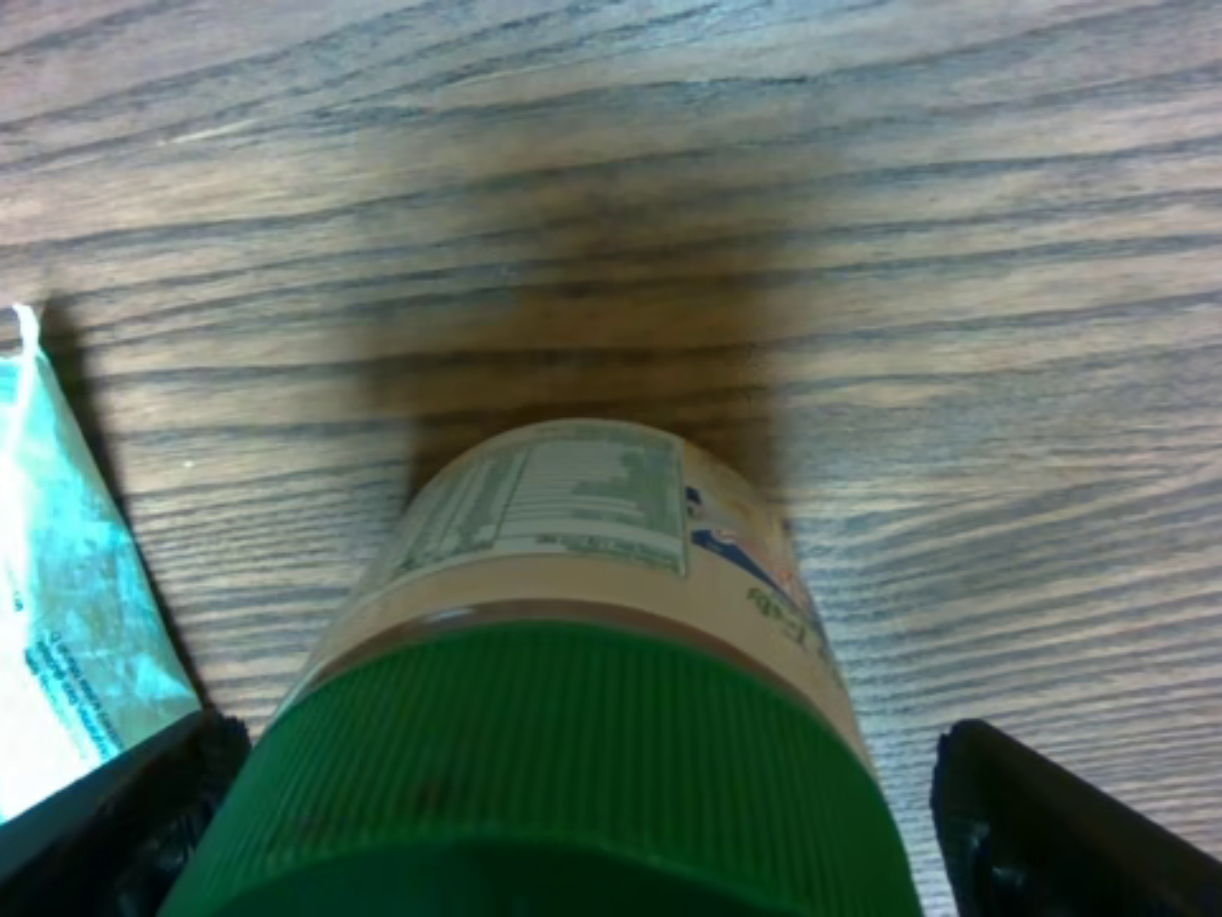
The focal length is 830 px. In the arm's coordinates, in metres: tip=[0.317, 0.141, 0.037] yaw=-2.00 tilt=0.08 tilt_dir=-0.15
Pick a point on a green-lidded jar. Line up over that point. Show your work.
Green-lidded jar: at (561, 742)
Where the gripper would land: (603, 573)
Error right in the image ≈ -0.002 m
Error up in the image ≈ 0.024 m, ignoring height (the point only appears below the landing spot because of the viewpoint)
Image right, in the arm's axes = (cos(yaw), sin(yaw)) = (cos(-2.00), sin(-2.00)) = (-0.416, -0.909)
Image up, in the arm's axes = (-sin(yaw), cos(yaw)) = (0.909, -0.416)
Move = error right · image right + error up · image up = -0.002 · (-0.416, -0.909) + 0.024 · (0.909, -0.416) = (0.023, -0.008) m
New position = tip + move = (0.317, 0.141) + (0.023, -0.008) = (0.340, 0.133) m
Length of the move = √(0.023² + (-0.008)²) = 0.024 m
Lined up already (within 0.02 m)? 0.024 ≥ 0.02, so no
